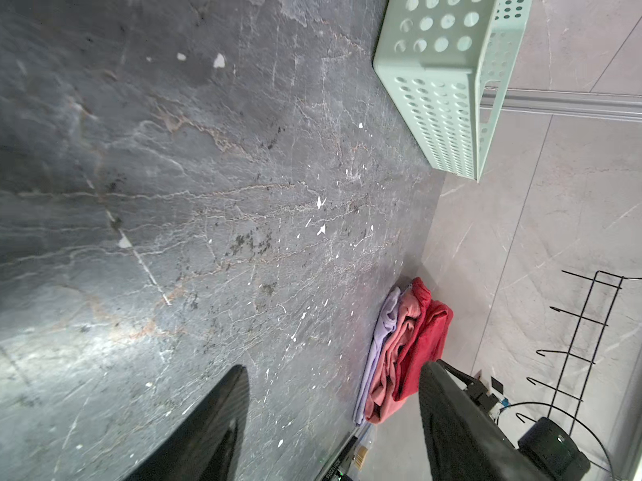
Operator: Depth ordering question: point <143, 138> in front of point <282, 434> relative to the camera? (Y/N)
Robot: Y.
Operator: What is the distance between the camera and the mint-green perforated basket at <434, 104>?
Robot: 23.1 centimeters.
Operator: distance from camera to point <206, 236>?
Robot: 13.5 centimeters.
Operator: Depth estimate for point <430, 121>, please.
Robot: 27.2 centimeters.
